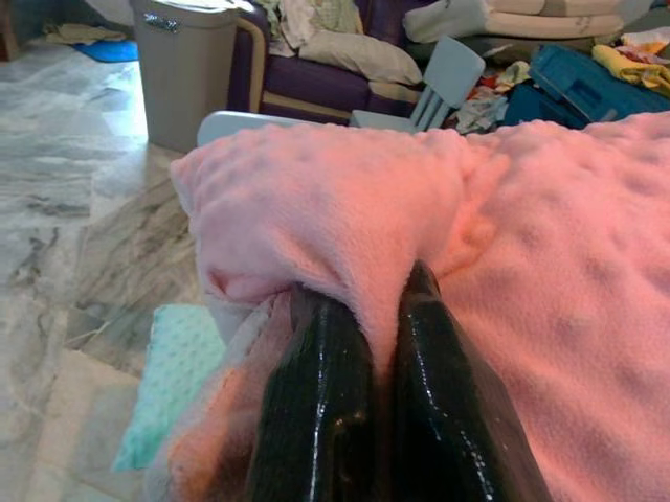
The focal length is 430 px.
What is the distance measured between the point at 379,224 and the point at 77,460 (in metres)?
1.059

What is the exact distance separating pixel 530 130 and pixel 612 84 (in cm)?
111.3

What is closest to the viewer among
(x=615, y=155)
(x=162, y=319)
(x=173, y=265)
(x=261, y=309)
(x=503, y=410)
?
(x=503, y=410)

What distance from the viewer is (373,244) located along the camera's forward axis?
8.3cm

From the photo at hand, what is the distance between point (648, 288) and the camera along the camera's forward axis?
10.2 centimetres

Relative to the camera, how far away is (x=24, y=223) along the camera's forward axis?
118.6cm

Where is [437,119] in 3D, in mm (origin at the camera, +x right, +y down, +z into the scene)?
(352, -484, 1564)

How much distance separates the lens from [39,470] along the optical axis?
85.3 centimetres

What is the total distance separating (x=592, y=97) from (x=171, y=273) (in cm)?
118.3

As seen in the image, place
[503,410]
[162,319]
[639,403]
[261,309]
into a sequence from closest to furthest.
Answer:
[503,410] → [639,403] → [261,309] → [162,319]

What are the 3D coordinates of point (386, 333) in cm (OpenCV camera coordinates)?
(0.8, 1.5, 7.6)

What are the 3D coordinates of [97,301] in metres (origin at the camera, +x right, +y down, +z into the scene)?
(-0.618, 0.129, 1.070)

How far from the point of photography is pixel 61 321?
3.361 ft

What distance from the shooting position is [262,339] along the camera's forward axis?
0.342ft

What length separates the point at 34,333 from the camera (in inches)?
39.29

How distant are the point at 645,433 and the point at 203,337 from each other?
0.686 meters

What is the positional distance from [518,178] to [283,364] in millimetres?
103

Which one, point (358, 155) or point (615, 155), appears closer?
point (358, 155)

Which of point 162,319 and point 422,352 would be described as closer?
point 422,352

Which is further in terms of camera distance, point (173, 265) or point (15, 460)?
point (173, 265)

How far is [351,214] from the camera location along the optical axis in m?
0.085

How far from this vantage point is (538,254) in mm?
112

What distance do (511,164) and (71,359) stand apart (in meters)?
1.114
